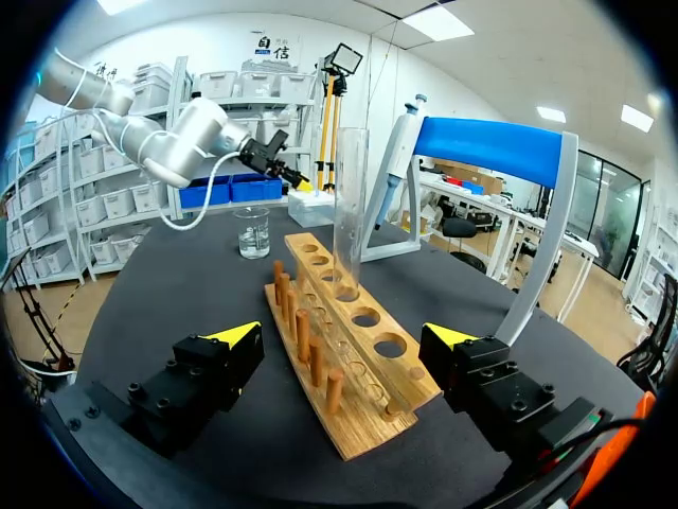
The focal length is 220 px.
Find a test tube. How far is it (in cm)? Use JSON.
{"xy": [352, 140], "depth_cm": 13.0}
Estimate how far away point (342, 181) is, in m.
0.146
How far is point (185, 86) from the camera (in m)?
1.182
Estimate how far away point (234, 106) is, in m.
1.451
